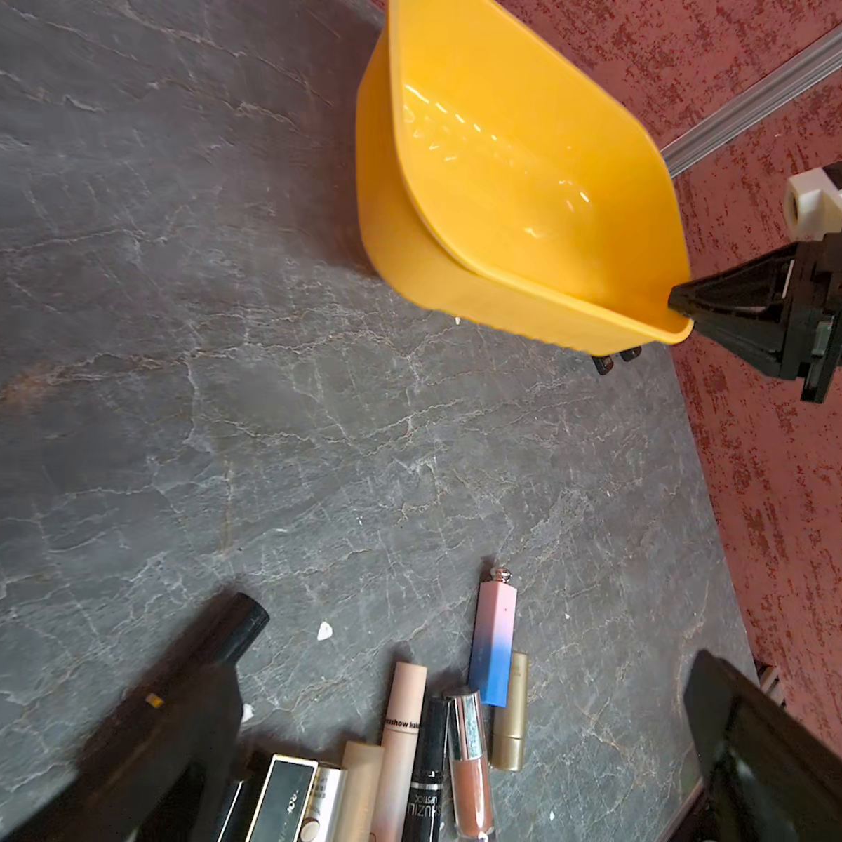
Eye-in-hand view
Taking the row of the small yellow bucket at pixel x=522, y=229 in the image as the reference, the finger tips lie below it.
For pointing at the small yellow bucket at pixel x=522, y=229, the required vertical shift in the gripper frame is up.
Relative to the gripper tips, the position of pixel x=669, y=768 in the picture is lower.
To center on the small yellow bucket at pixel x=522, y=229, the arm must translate right.
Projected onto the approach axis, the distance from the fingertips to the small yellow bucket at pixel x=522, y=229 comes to 291 millimeters.
